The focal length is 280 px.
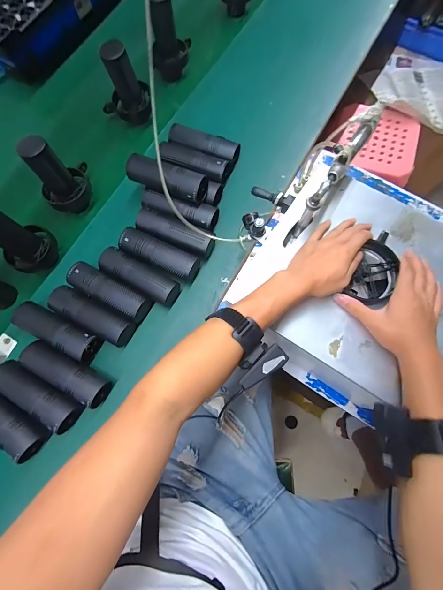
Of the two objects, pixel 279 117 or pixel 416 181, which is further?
pixel 416 181

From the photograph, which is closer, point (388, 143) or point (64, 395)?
point (64, 395)

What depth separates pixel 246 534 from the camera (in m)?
0.402

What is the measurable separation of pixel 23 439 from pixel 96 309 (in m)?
0.241

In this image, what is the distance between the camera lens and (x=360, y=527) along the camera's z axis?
0.393 meters

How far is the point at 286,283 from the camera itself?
0.367 m

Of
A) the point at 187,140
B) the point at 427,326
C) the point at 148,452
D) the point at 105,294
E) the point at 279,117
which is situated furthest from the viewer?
the point at 279,117

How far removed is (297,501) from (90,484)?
38.1 cm

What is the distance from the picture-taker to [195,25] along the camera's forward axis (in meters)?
0.865

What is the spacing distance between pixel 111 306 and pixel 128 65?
1.726 ft

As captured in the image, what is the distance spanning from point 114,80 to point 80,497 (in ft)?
2.529

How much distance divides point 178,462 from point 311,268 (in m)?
0.388

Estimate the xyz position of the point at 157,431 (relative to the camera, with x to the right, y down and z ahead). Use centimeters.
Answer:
(-6.0, 12.9, 26.1)

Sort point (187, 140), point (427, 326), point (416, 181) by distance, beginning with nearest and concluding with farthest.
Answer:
point (427, 326) → point (187, 140) → point (416, 181)

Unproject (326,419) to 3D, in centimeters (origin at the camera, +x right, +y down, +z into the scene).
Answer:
(31.5, 37.2, 82.8)

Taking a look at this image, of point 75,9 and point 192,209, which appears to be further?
point 75,9

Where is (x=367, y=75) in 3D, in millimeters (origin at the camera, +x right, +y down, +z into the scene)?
(630, -946, 1191)

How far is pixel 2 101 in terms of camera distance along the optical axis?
0.771 metres

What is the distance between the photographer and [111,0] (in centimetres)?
88.1

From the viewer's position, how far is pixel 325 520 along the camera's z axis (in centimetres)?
41.1

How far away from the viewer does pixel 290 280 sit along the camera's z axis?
369 mm

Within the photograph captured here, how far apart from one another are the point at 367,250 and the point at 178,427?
1.276ft

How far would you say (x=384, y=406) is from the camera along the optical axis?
0.308 m
